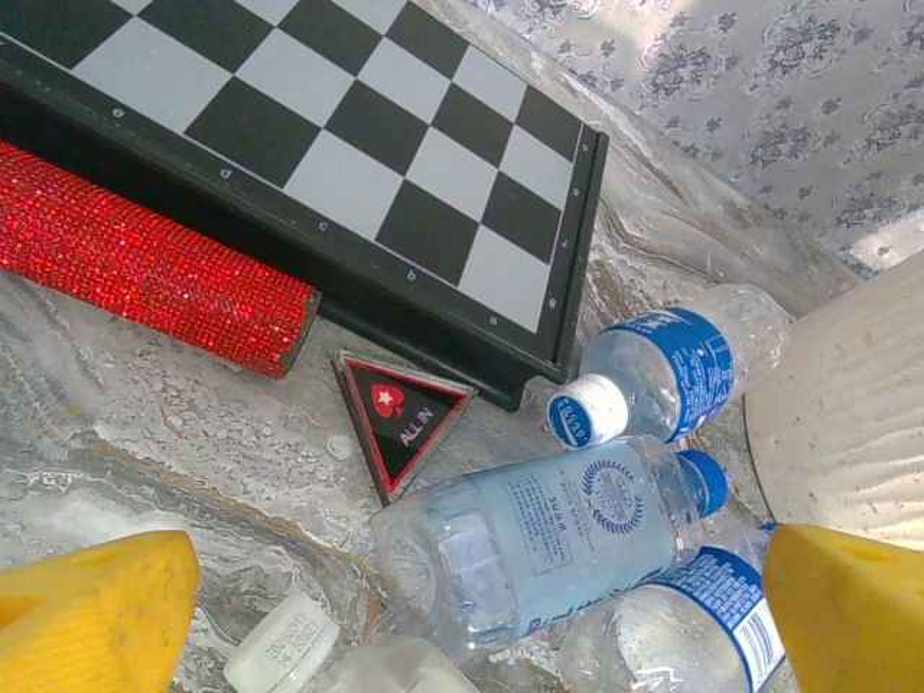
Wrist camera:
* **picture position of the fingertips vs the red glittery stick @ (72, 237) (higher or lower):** lower
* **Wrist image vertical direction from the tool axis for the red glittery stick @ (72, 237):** up
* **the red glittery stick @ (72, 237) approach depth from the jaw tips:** 4 inches
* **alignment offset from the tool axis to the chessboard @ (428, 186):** left 1 inch; up 1 inch
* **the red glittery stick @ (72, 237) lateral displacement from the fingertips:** left 5 inches
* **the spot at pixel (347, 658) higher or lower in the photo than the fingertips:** lower
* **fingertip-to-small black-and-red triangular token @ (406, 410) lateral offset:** left 1 inch
